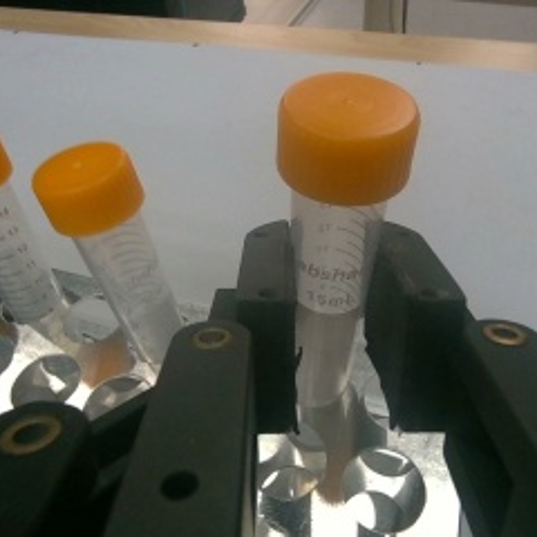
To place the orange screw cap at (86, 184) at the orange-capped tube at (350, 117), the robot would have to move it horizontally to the right in the image.
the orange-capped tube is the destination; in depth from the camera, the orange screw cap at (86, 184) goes closer
